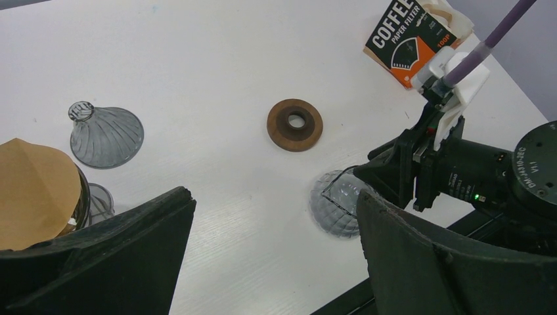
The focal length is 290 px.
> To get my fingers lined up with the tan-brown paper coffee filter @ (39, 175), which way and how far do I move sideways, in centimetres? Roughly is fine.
Approximately 20 cm to the left.
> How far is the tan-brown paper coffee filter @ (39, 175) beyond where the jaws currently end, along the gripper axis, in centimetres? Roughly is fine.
Around 6 cm to go.
